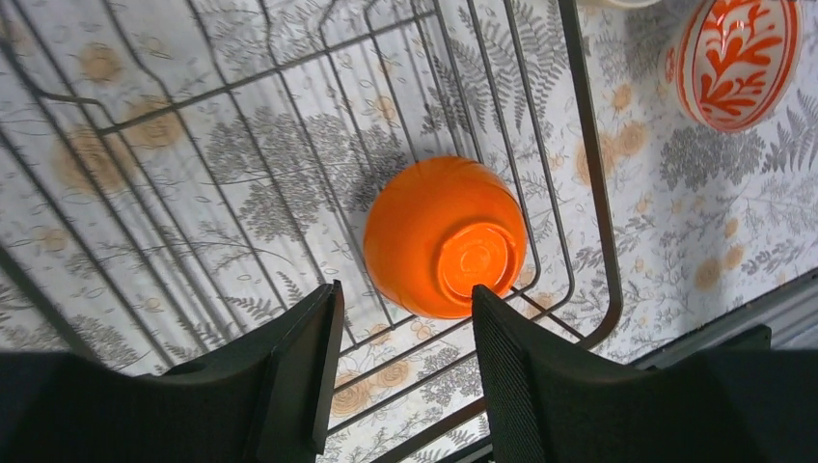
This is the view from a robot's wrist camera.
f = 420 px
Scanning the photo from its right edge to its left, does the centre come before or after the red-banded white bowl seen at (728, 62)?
after
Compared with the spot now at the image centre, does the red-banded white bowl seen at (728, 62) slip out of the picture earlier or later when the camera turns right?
later
